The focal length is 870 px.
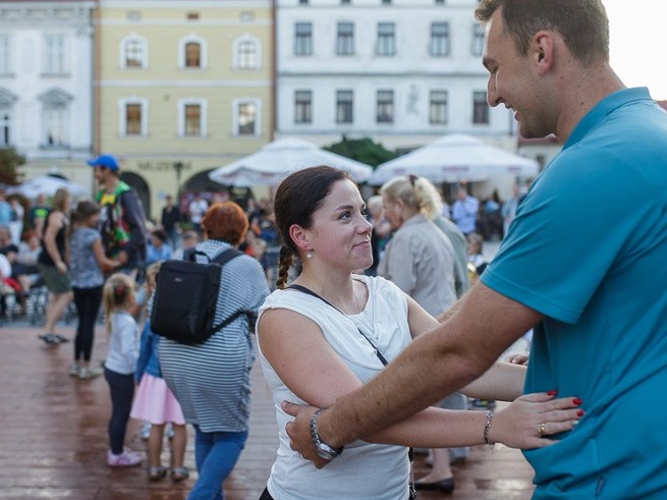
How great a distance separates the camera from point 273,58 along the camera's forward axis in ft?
133

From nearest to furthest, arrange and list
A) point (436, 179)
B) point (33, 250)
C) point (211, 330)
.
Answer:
point (211, 330) < point (33, 250) < point (436, 179)

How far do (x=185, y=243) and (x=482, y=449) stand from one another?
4296 millimetres

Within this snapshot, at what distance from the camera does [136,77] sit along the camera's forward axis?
134ft

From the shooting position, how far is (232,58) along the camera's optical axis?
40811mm

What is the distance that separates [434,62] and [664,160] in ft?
132

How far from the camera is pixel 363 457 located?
2260 mm

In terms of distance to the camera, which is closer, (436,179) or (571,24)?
(571,24)

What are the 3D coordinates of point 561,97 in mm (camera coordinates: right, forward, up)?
(437, 1677, 293)

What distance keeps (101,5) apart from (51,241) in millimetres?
33684

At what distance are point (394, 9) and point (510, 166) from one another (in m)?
24.7

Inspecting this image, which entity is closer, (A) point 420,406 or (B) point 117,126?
(A) point 420,406

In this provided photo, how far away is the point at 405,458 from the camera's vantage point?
239 centimetres

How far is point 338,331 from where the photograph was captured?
2.27 meters

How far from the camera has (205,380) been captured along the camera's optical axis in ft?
14.7

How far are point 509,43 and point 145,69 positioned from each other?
4106 cm

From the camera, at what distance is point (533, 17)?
1.64 meters

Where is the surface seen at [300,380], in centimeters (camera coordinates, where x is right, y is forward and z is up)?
(-8, 210, -32)

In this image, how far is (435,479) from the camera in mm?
5204

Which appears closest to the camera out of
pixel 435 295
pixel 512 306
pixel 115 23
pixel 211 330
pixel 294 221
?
pixel 512 306

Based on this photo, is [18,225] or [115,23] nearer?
[18,225]

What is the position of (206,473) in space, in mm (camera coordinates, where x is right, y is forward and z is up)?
(-645, 4393, -1130)

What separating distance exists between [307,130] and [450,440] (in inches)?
1547
